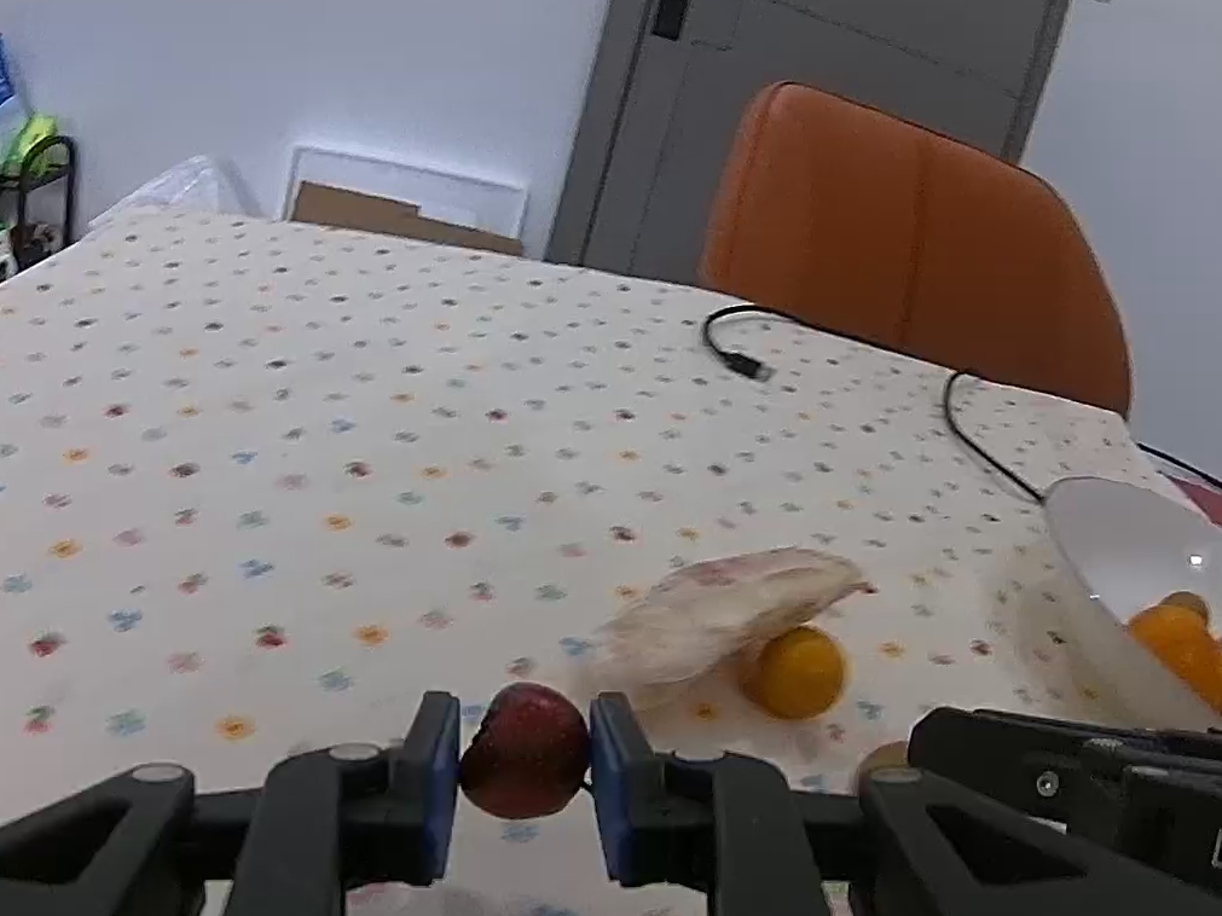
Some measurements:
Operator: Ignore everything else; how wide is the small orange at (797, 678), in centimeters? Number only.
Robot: 2.6
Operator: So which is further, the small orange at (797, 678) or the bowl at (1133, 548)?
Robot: bowl
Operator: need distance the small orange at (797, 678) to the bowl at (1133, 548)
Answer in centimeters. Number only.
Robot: 23.3
